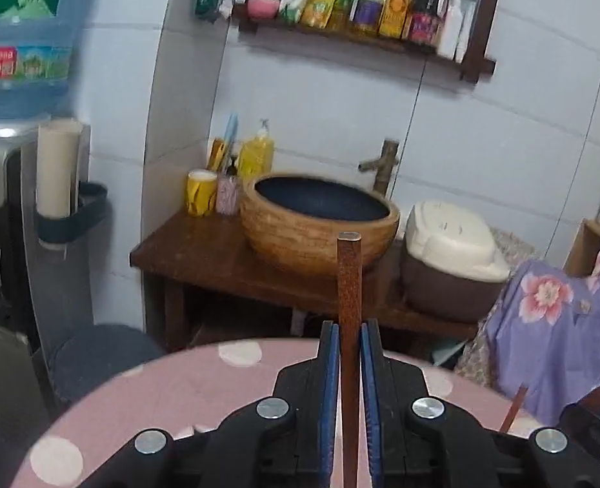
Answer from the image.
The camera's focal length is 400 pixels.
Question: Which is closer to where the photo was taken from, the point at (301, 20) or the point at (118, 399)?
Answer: point at (118, 399)

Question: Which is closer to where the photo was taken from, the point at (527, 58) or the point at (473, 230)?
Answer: point at (473, 230)

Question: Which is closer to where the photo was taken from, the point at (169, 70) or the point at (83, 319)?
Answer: point at (169, 70)

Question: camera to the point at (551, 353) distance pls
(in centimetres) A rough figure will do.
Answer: 73

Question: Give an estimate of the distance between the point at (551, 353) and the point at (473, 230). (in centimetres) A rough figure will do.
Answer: 34

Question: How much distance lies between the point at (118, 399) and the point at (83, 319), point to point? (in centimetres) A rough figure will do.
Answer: 60

